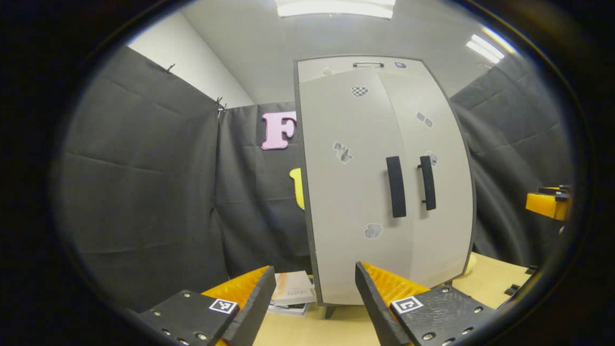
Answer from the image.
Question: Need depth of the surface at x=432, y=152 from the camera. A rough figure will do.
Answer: 34 cm

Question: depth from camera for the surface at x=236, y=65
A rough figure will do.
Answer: 195 cm

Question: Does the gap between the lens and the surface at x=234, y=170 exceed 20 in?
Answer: Yes

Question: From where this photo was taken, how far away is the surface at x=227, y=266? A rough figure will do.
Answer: 88 cm

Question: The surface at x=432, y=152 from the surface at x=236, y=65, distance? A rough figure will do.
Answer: 279 cm

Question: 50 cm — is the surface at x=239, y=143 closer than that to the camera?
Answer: No

